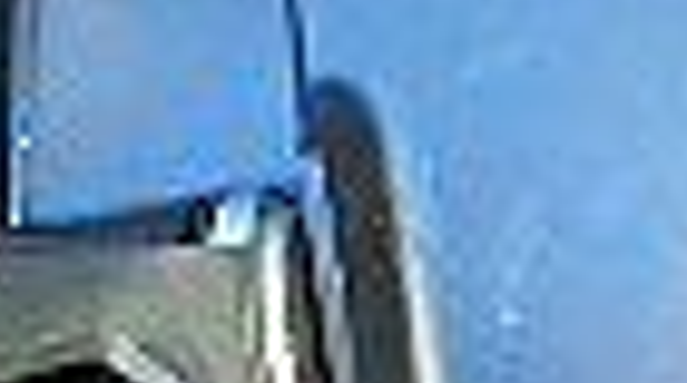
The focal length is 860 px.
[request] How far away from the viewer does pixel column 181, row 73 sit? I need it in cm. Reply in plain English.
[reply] Around 48.5 cm.
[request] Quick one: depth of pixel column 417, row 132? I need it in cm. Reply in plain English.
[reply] Its depth is about 42.7 cm.
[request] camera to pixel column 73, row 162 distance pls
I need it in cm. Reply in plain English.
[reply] That's 48.6 cm.
